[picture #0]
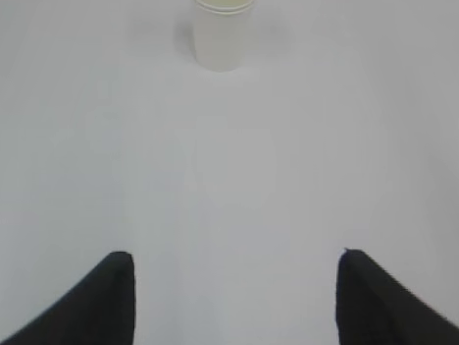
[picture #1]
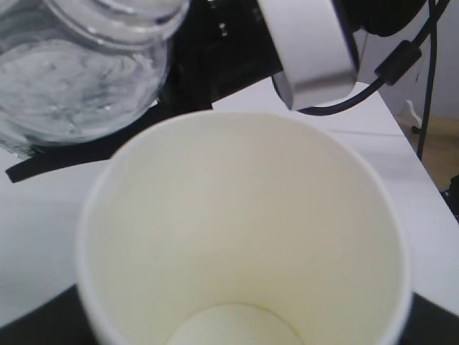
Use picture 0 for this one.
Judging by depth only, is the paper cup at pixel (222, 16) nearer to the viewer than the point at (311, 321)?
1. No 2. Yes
1

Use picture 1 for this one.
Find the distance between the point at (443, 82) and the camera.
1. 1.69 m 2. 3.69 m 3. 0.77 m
1

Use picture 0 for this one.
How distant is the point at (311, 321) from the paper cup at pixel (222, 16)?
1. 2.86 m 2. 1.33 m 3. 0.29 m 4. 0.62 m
3

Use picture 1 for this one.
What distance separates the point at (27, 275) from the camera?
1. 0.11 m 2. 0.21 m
2

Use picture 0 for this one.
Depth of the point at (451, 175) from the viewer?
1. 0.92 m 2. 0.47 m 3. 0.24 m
2

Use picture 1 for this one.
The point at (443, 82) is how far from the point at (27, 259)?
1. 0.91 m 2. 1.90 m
2

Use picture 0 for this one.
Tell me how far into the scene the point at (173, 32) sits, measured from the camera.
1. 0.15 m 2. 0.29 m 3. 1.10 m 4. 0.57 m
4

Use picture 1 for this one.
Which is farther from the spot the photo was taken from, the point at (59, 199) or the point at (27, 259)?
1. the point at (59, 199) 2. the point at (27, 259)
1

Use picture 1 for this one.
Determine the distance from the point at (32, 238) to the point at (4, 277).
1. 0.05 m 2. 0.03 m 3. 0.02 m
2

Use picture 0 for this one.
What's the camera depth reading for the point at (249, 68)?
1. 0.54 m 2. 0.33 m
1

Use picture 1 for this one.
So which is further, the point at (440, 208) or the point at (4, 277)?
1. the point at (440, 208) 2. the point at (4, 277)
1

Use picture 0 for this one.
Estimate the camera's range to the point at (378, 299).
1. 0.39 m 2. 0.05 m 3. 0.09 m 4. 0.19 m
3

